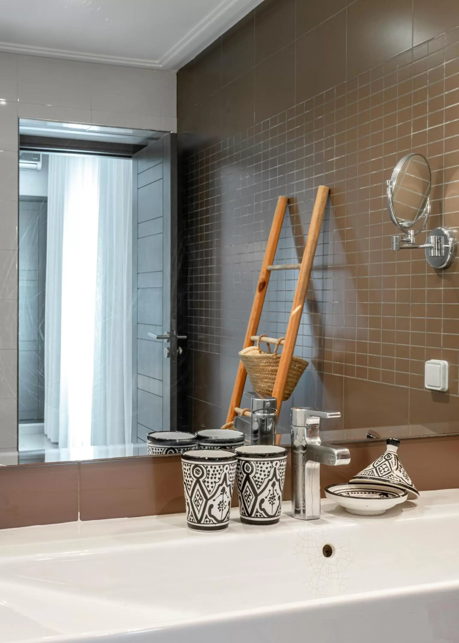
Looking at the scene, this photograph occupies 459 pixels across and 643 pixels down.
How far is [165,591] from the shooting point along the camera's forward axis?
99cm

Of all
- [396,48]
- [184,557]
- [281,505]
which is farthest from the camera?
[396,48]

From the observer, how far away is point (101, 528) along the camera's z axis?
1104mm

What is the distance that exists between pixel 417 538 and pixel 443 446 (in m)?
0.36

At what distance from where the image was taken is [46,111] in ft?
4.04

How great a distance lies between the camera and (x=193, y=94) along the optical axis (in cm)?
135

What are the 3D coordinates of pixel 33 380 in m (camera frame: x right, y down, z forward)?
(-0.37, 0.11, 1.20)

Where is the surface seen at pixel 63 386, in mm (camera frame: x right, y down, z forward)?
(-321, 125, 1222)

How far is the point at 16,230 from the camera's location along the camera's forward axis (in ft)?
3.90

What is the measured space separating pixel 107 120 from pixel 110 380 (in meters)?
0.52

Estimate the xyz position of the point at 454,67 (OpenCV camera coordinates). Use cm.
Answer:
(52, -58, 146)

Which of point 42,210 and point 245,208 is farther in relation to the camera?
point 245,208

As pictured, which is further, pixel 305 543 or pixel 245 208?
pixel 245 208

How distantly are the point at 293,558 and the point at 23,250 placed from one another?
74cm

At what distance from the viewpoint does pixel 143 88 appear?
1.29 metres

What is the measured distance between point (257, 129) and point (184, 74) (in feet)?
0.74

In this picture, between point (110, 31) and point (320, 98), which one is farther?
point (320, 98)

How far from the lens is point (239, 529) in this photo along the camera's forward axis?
3.58 ft

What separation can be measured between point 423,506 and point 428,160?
0.79 m

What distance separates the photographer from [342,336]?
1519 mm

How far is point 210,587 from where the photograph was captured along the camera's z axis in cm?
101

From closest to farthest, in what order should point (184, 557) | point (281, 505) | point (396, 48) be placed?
1. point (184, 557)
2. point (281, 505)
3. point (396, 48)

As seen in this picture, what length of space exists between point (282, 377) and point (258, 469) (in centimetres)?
36
